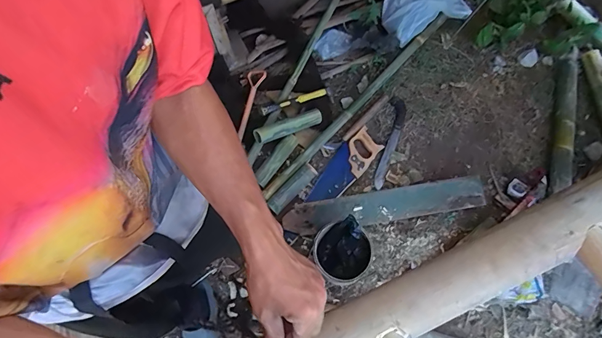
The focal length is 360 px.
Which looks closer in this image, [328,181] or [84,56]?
[84,56]

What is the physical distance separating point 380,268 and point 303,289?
95.7 centimetres

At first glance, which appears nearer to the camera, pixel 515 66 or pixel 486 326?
pixel 486 326

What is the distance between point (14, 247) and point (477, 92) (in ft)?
5.277

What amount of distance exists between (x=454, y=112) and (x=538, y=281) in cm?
67.4

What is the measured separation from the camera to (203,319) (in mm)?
1187

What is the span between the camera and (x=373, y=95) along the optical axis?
1505mm

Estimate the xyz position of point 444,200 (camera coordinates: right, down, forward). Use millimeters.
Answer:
(500, 108, 1265)

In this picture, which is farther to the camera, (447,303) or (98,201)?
(447,303)

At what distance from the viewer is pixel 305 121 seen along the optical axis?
140.9 cm

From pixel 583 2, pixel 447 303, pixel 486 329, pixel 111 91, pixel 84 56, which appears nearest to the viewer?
pixel 84 56

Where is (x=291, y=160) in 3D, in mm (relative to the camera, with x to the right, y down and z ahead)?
(-38, -35, 1432)

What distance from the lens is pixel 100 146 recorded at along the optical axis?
29.5 centimetres

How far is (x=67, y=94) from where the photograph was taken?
9.61 inches

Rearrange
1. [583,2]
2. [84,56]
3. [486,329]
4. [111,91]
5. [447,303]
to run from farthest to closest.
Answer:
[583,2], [486,329], [447,303], [111,91], [84,56]

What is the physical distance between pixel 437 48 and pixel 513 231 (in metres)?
1.256

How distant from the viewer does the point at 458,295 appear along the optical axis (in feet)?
1.462

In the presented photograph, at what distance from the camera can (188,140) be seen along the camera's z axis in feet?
1.284

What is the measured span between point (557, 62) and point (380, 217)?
1009mm

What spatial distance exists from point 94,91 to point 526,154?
1.494 meters

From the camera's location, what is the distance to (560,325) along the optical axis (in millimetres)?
1193

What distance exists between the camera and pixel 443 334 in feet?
3.762

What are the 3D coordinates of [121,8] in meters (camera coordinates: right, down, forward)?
(-0.125, -0.113, 0.254)
